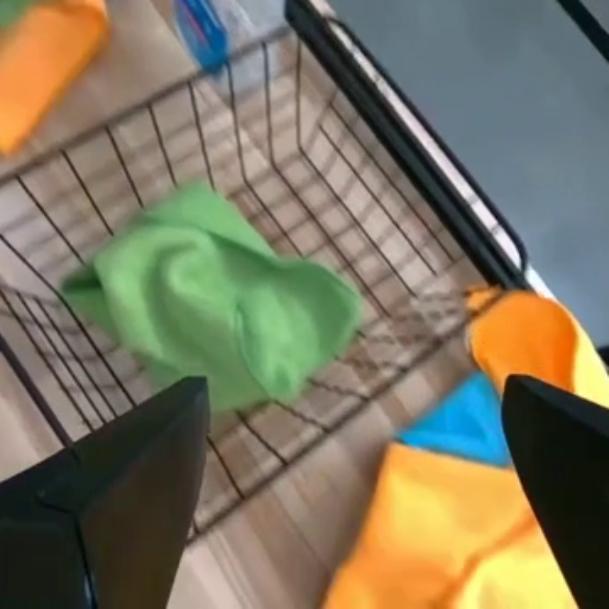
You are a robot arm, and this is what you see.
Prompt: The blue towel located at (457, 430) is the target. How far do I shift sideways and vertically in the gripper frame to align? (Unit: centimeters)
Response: 10.0 cm right; 17.6 cm down.

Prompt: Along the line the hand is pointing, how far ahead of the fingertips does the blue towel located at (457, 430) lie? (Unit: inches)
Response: 10.1 in.

